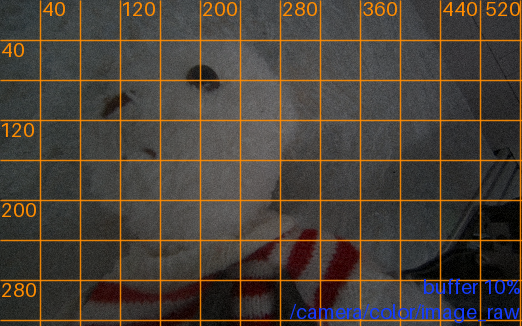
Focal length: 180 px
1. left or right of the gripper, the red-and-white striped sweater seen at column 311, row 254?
right
